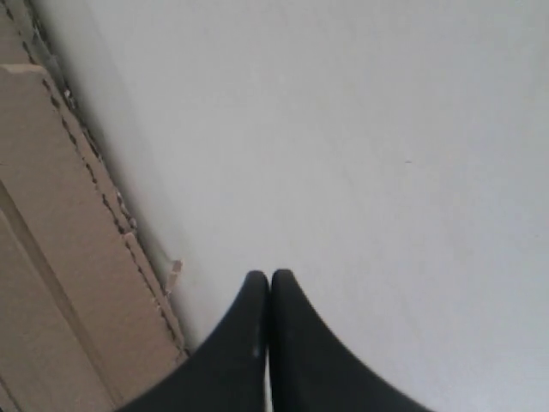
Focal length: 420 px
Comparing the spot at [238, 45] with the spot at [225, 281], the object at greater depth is the spot at [225, 281].
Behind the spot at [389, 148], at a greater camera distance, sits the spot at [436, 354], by 3.6 centimeters.
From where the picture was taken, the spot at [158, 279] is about 23.9 centimeters away.
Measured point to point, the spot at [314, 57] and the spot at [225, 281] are 13.0 centimeters apart.
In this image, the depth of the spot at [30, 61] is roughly 20.1 centimeters.
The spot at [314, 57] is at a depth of 18.5 centimeters.
